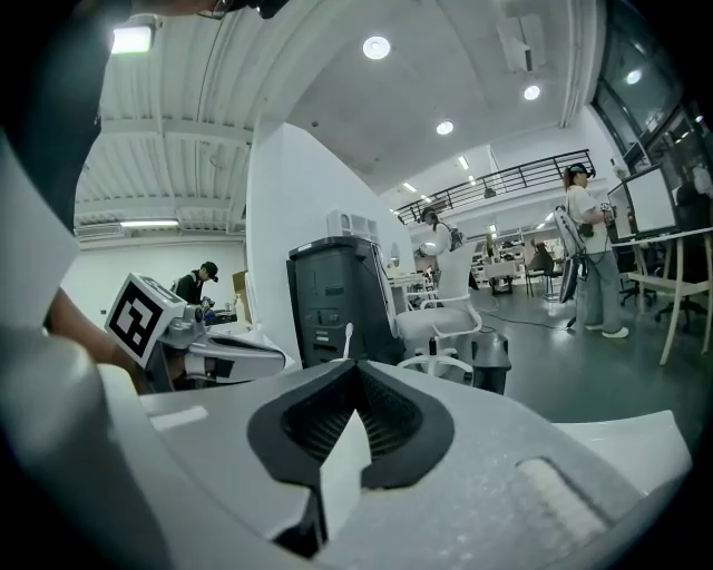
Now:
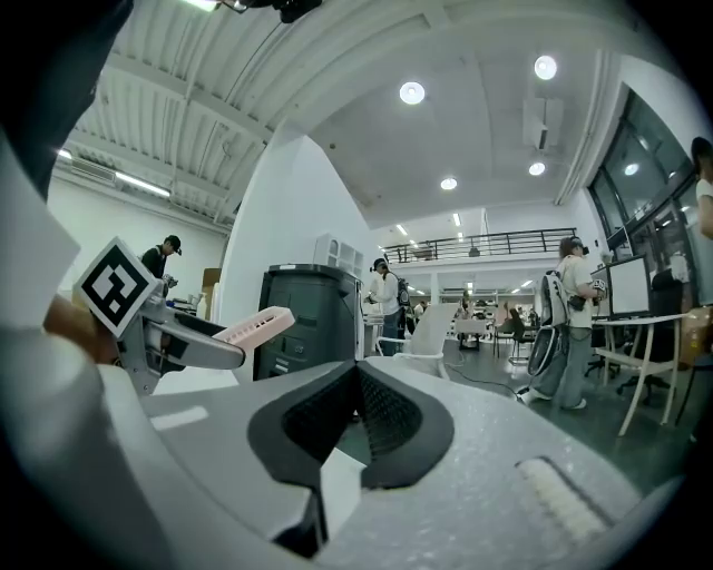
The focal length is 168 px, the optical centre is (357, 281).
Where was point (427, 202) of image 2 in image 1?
[427, 152]
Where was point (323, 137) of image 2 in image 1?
[302, 118]
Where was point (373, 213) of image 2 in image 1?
[376, 178]
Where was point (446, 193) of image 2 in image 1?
[444, 138]
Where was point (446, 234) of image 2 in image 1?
[456, 180]
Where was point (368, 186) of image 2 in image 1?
[362, 152]
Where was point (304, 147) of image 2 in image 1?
[287, 134]
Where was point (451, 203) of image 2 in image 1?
[452, 147]
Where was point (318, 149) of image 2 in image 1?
[301, 132]
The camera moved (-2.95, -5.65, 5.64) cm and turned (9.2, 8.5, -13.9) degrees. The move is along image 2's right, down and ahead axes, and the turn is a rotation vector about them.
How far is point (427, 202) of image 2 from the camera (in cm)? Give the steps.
Match in image 1: (427, 152)
Lens distortion: too large to triangulate
Estimated depth ≈ 561.4 cm
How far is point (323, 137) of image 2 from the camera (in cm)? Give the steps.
Match in image 1: (302, 118)
Lens distortion: too large to triangulate
Estimated depth ≈ 396.4 cm
